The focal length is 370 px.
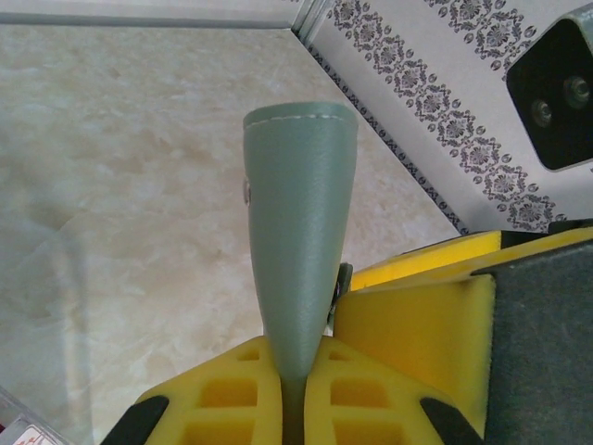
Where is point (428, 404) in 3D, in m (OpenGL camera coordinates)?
(0.024, -0.030, -0.061)

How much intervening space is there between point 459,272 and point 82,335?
29.1 centimetres

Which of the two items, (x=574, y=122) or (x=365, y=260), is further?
(x=365, y=260)

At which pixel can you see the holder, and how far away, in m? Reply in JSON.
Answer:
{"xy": [301, 212], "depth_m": 0.069}

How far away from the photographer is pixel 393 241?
0.500 metres

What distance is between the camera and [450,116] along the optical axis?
0.610m

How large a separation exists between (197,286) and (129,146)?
171 millimetres

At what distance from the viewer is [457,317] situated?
68mm

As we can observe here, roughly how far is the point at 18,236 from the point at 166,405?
0.308m

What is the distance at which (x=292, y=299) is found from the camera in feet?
0.228

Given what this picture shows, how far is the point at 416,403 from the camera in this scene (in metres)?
0.062

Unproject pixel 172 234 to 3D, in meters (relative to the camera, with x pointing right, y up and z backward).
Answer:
(-0.115, -0.008, -0.358)

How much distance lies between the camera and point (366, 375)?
7.1 centimetres

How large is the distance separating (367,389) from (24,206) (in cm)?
34.2

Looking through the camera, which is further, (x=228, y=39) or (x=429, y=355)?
(x=228, y=39)

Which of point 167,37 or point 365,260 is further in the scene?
point 167,37

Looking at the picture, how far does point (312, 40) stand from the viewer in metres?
0.745

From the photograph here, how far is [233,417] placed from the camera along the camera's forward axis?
59mm
